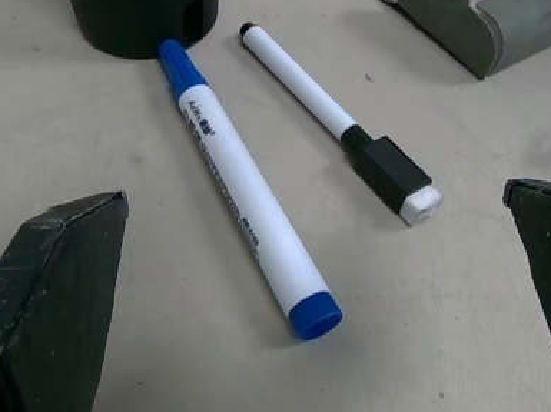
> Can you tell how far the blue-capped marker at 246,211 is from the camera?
~6 inches
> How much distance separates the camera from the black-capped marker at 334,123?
~7 inches
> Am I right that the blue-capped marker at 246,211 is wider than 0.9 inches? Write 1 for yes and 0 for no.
0
